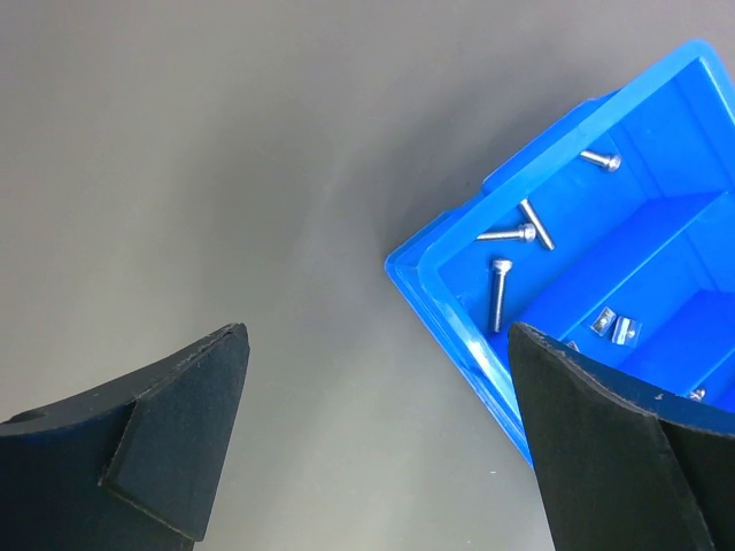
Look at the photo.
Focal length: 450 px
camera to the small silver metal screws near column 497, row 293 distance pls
around 29.0 cm
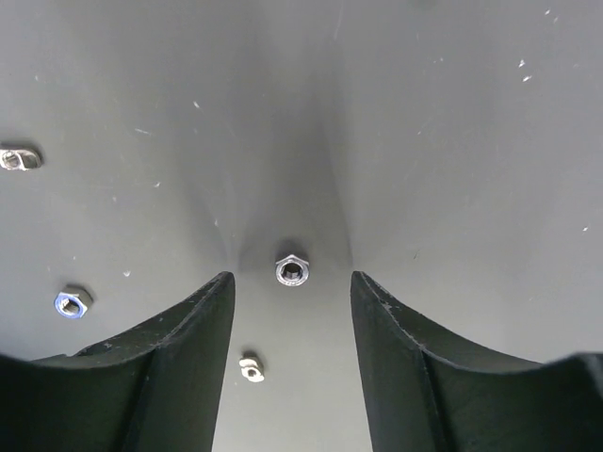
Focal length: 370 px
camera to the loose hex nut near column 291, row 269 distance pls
around 15.6 cm
